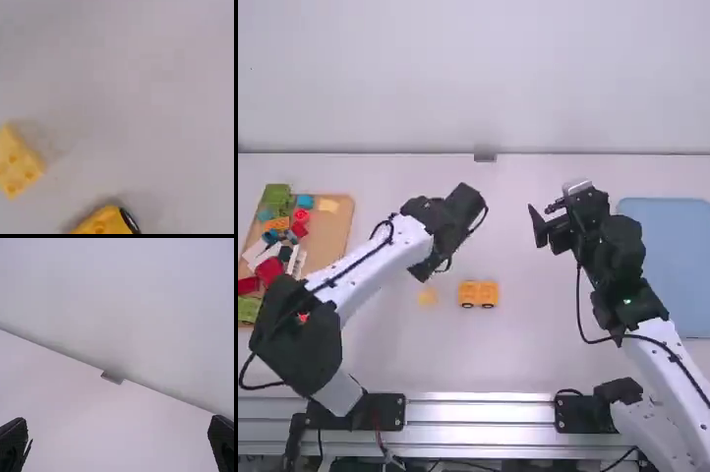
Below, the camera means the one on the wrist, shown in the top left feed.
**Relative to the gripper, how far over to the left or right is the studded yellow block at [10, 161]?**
73 mm to the left

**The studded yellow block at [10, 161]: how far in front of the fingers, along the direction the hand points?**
91 mm

